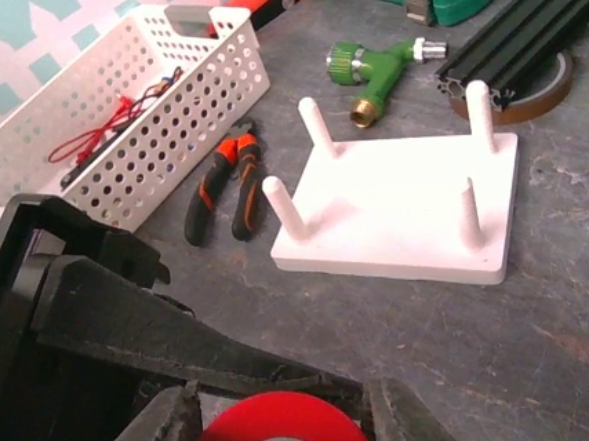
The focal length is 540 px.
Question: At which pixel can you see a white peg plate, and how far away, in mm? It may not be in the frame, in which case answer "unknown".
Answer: (x=400, y=208), 376 mm

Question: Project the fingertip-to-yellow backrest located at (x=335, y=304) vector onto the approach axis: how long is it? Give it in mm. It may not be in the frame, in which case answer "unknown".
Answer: unknown

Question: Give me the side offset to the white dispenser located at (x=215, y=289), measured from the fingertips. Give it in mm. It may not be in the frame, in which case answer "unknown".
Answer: unknown

